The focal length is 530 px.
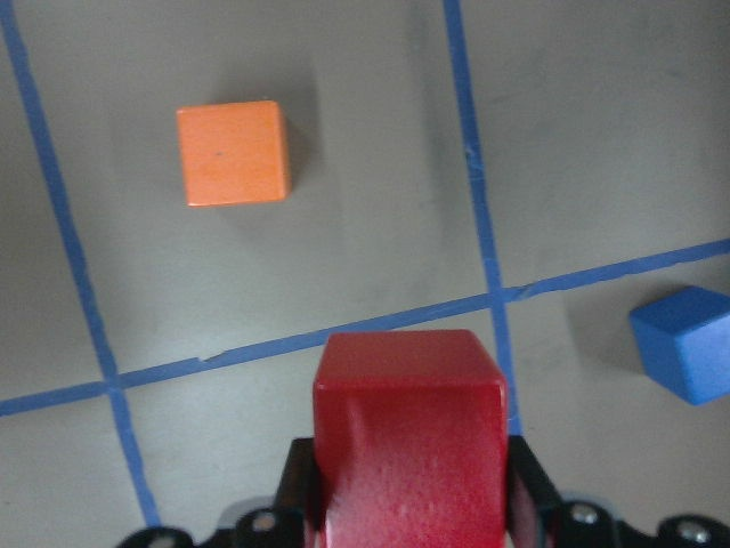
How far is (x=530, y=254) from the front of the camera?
336 mm

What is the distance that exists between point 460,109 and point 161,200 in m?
0.18

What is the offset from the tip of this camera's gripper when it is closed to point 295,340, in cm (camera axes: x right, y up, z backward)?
(-5.7, 1.6, -17.4)

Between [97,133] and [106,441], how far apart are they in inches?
7.48

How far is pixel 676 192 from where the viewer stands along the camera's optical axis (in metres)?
0.34

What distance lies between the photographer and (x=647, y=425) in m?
0.37

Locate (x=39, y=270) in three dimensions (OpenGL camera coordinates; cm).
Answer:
(-19.4, 0.2, -31.3)

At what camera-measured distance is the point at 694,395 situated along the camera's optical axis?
0.31m

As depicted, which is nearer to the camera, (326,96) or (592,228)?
(326,96)

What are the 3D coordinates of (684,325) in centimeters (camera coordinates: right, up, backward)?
(18.5, -3.0, -30.8)

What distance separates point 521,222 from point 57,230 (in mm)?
279

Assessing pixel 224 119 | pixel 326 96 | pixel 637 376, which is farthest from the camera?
pixel 637 376

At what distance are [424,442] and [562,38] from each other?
27.5cm

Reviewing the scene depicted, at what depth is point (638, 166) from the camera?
0.33 m

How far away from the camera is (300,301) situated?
13.00 inches

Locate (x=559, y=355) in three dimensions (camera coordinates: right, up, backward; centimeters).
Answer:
(12.7, -5.4, -35.1)

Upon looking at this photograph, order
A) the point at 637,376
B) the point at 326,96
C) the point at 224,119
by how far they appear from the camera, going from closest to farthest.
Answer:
the point at 224,119 < the point at 326,96 < the point at 637,376

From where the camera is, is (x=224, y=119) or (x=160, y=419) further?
(x=160, y=419)

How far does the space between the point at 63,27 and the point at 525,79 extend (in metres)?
0.26

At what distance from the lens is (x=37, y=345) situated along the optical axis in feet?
1.05

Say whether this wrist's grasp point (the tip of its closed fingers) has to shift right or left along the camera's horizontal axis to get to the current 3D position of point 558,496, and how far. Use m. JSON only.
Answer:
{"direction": "right", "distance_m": 0.031}

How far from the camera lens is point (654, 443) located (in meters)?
0.37

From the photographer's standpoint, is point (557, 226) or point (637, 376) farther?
point (637, 376)

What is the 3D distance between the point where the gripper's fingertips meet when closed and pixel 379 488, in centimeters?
2.6

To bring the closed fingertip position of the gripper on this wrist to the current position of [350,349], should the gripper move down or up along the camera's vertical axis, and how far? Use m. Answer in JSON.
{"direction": "up", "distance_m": 0.035}

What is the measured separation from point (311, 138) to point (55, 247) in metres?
0.16

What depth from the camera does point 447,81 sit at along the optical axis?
313mm
